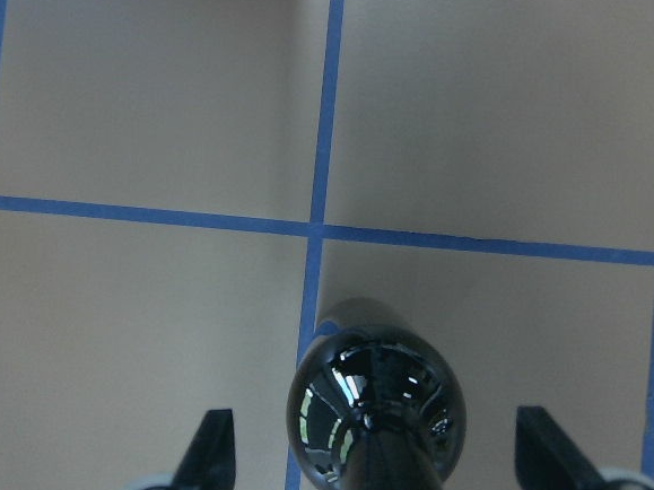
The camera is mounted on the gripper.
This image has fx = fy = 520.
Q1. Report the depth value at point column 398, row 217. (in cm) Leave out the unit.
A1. 36.1

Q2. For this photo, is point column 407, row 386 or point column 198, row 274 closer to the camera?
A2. point column 407, row 386

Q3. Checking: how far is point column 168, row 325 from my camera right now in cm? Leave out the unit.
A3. 36.4

